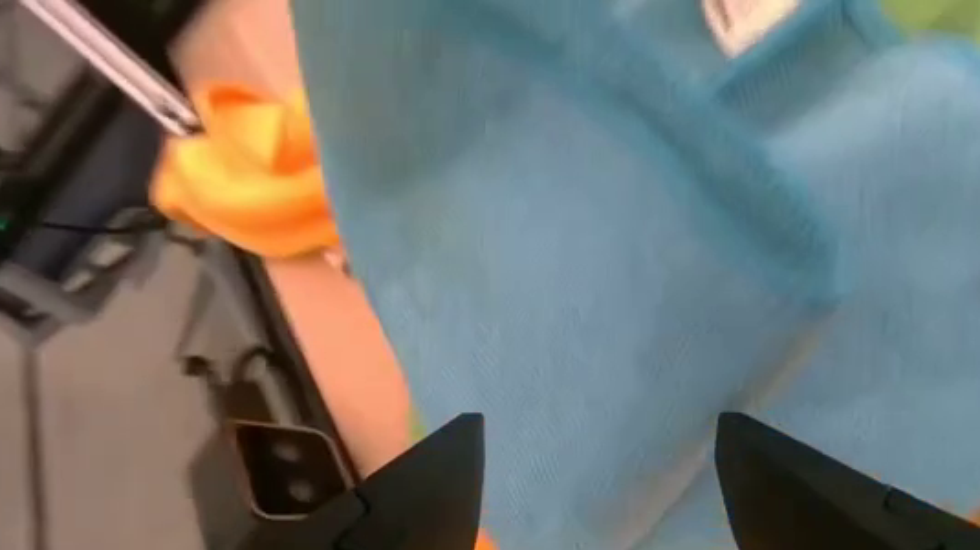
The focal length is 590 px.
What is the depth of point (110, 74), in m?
0.395
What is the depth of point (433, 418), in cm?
16.0
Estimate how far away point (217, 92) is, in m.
0.291
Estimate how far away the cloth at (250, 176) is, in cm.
27.0
